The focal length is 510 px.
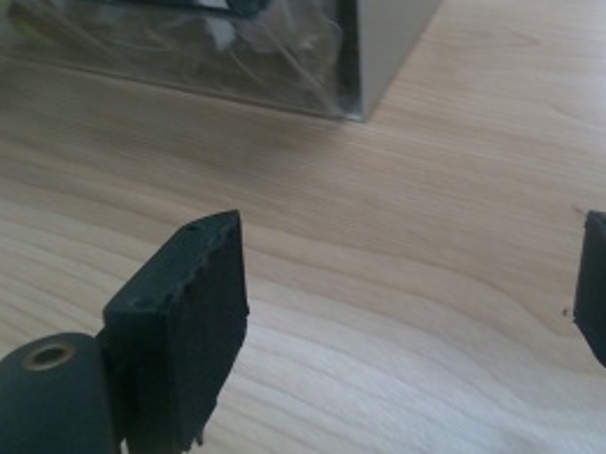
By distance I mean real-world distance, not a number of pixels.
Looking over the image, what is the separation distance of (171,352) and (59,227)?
18.3 cm

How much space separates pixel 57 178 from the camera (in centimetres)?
25.3

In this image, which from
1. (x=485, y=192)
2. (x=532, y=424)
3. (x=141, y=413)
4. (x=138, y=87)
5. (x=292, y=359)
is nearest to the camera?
(x=141, y=413)

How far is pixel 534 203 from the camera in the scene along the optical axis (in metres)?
0.184

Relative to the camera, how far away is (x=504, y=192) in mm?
190

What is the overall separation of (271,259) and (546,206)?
0.348 feet

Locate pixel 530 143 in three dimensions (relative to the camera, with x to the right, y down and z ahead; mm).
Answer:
(96, -36, 203)

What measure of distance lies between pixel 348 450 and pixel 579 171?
5.36 inches

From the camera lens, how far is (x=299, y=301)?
180 mm

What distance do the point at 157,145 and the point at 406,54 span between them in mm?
133

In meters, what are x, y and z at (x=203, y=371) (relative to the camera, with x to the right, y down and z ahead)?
(-0.015, 0.022, 0.080)

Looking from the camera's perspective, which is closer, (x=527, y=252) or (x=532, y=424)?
(x=532, y=424)

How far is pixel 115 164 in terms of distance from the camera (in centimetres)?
25.0

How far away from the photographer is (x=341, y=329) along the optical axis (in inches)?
6.69

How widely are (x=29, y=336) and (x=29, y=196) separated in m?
0.079

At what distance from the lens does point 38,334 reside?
0.196 meters

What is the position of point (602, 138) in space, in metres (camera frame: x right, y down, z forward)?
(0.125, -0.037, 0.197)

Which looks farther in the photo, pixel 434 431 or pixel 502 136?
pixel 502 136

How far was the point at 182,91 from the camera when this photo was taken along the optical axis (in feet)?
0.911

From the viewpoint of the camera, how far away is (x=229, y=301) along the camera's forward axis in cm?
9.2

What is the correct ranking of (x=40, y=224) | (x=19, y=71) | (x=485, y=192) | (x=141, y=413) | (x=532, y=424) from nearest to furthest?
1. (x=141, y=413)
2. (x=532, y=424)
3. (x=485, y=192)
4. (x=40, y=224)
5. (x=19, y=71)

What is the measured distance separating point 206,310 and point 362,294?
102 mm
